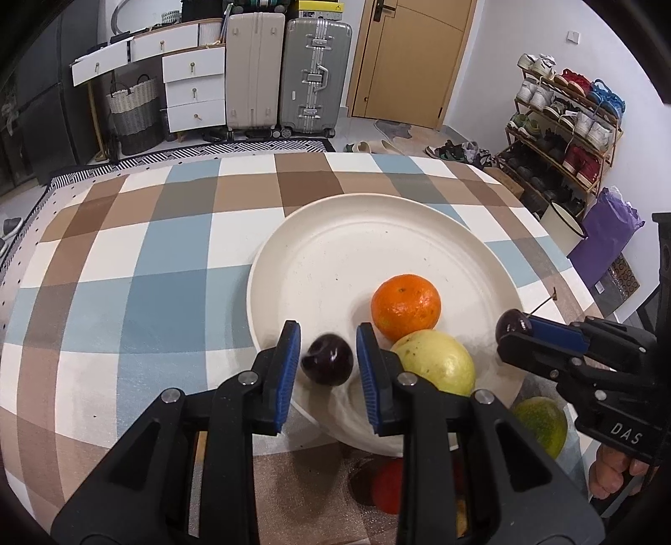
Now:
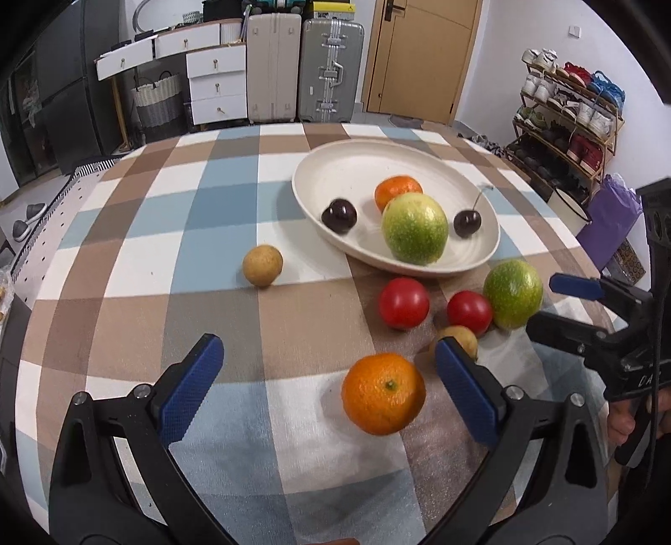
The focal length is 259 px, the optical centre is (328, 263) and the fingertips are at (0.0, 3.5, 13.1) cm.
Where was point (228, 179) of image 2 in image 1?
[171, 260]
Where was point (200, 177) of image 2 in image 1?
[138, 254]
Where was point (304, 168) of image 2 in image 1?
[272, 250]
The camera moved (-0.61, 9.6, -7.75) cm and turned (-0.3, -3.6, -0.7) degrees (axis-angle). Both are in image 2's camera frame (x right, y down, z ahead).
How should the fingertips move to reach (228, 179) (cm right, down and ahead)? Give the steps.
Match in image 1: (171, 260)
Lens distortion: too large to triangulate
Estimated depth ≈ 28.4 cm
Right of the camera ≈ -12.1 cm
Down from the camera ≈ -10.1 cm
From the fingertips = (right, down, depth) − fingertips = (-12.1, -10.1, 28.4) − (0.0, 3.5, 13.1) = (-12.1, -13.6, 15.3) cm
Would closing now pinch that exact spot? no
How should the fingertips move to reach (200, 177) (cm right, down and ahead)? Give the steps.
Match in image 1: (138, 254)
Lens distortion: too large to triangulate
Estimated depth ≈ 28.5 cm
Right of the camera ≈ -16.1 cm
Down from the camera ≈ -10.8 cm
From the fingertips = (right, down, depth) − fingertips = (-16.1, -10.8, 28.5) − (0.0, 3.5, 13.1) = (-16.1, -14.3, 15.4) cm
Would closing now pinch that exact spot? no
